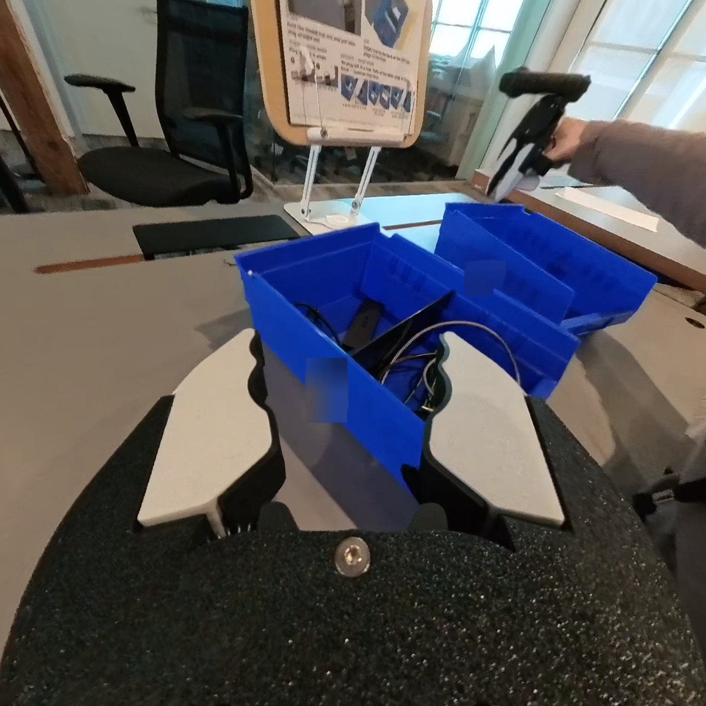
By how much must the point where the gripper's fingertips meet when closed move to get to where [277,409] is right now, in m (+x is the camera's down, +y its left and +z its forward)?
(0.066, 0.074, 0.149)

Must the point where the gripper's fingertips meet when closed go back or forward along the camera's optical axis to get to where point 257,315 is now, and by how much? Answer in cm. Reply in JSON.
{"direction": "forward", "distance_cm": 17.4}

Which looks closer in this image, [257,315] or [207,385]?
[207,385]

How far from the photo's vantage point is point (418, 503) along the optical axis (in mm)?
253

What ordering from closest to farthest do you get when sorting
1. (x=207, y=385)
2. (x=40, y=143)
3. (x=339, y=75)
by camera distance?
(x=207, y=385) → (x=339, y=75) → (x=40, y=143)

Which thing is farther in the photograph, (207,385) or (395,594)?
(207,385)

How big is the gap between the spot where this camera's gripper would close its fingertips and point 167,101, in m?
1.867

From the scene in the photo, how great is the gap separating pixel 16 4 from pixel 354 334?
3728 mm

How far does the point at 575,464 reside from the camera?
0.223ft

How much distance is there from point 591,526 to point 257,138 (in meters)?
3.811

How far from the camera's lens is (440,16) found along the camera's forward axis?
3.961m

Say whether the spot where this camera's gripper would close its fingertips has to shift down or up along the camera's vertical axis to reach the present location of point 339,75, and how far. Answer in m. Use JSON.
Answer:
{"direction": "up", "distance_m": 0.406}

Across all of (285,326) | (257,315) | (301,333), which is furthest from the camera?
(257,315)

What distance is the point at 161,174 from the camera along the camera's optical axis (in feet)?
3.917

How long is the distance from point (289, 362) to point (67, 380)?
201mm

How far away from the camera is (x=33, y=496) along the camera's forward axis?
8.22 inches

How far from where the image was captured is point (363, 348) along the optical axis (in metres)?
0.263

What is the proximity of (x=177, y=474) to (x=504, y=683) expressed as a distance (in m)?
0.066

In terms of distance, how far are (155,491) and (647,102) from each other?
4.709 metres

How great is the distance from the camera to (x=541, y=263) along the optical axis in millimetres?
599

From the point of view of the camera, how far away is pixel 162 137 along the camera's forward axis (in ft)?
9.863

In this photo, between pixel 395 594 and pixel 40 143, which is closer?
pixel 395 594

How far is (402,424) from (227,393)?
0.480 feet

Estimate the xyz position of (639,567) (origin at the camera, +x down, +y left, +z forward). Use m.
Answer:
(0.037, -0.049, 0.051)

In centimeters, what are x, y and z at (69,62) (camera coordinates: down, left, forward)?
(-233.1, 227.5, 237.9)

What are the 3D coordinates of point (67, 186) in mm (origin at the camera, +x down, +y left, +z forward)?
(-1038, 1777, 1843)

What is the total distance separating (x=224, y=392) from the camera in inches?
3.44
